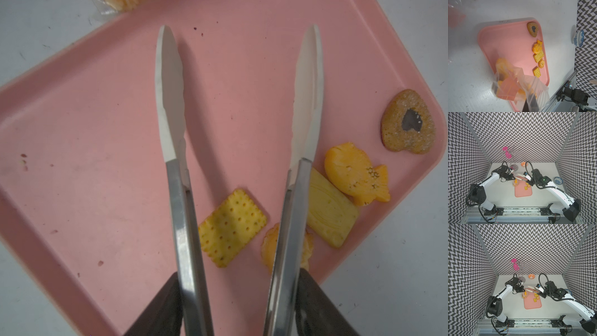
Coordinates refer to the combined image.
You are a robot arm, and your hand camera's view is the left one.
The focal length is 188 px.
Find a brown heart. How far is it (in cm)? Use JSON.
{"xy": [407, 122], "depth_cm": 20.8}
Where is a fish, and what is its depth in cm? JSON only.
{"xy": [355, 171], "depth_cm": 17.9}
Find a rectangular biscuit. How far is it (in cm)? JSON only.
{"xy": [329, 212], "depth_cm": 17.6}
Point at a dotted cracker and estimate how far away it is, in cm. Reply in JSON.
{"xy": [231, 226], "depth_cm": 16.7}
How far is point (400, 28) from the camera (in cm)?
23.1
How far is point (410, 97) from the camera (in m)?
0.208
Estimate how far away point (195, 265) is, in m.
0.089
